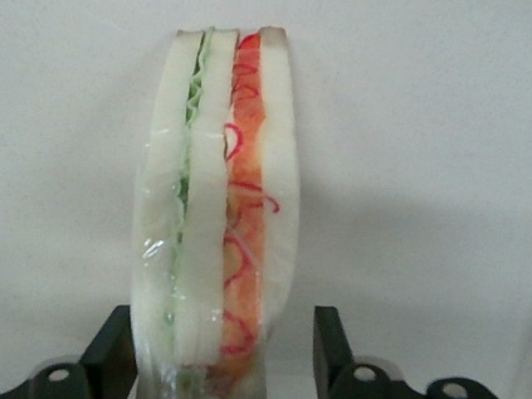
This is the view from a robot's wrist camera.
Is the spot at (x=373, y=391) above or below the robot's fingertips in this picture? below
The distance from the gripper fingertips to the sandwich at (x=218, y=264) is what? 3.9 centimetres
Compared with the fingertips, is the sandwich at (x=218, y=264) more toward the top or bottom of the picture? top
